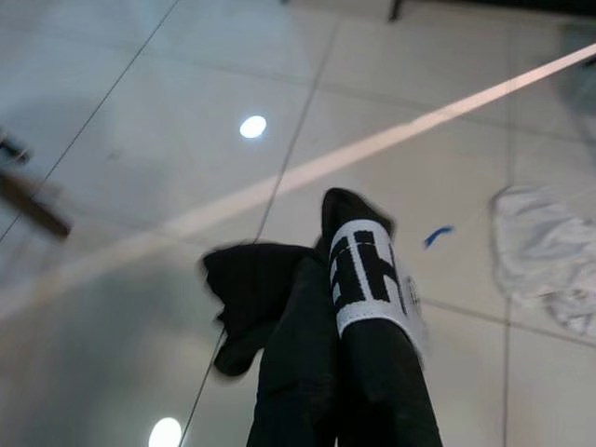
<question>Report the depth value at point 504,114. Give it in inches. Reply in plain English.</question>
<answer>In camera coordinates, point 504,114 has a depth of 41.1 inches.</answer>
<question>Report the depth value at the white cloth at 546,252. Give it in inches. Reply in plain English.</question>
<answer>In camera coordinates, the white cloth at 546,252 has a depth of 33.2 inches.</answer>
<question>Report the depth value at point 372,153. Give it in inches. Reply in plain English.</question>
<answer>In camera coordinates, point 372,153 has a depth of 38.6 inches.</answer>
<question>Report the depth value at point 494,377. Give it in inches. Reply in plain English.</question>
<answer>In camera coordinates, point 494,377 has a depth of 29.2 inches.</answer>
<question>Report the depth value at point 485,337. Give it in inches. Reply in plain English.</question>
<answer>In camera coordinates, point 485,337 has a depth of 30.7 inches.</answer>
